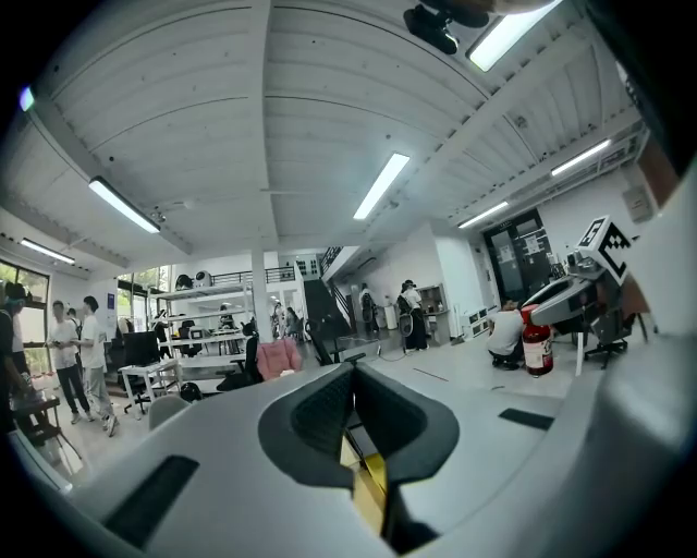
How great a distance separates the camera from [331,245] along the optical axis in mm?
3599

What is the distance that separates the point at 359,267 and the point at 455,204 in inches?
146.77

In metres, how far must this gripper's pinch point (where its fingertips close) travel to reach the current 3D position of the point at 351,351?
3.655

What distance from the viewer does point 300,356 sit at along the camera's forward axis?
90.62 inches

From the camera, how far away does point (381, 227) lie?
336.6 centimetres

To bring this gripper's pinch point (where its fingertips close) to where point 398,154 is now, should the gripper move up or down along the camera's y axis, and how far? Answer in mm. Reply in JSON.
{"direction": "up", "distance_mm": 1234}

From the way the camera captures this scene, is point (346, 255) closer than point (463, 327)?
No

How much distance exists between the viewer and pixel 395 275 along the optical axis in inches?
185.16

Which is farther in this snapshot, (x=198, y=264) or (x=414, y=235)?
(x=198, y=264)

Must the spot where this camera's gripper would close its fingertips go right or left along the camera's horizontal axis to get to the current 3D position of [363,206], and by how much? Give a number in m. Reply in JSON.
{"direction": "right", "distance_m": 0.149}

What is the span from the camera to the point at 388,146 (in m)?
1.578

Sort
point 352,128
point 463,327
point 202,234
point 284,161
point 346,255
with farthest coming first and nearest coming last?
1. point 346,255
2. point 463,327
3. point 202,234
4. point 284,161
5. point 352,128

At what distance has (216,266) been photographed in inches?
252.41

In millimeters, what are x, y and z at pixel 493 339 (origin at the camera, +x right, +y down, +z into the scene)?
(1834, 759, 1668)

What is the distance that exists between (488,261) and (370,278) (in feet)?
12.796

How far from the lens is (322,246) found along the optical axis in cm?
353.5

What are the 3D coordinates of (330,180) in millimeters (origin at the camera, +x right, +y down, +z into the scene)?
(-282, -1354, 2012)

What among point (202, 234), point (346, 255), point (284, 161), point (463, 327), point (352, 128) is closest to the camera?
point (352, 128)

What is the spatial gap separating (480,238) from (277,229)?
5.603 meters

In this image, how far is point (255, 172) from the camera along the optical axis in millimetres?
1572

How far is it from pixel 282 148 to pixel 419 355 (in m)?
3.880

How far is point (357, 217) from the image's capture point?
2.344 metres

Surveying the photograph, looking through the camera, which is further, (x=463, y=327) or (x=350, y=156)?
(x=463, y=327)

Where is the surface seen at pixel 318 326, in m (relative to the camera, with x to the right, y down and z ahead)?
(-0.367, 0.511, 1.783)

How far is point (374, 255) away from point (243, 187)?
4102mm

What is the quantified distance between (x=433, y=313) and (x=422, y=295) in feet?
2.266

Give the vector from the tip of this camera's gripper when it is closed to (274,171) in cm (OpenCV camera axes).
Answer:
(-92.1, -135.8, 154.6)
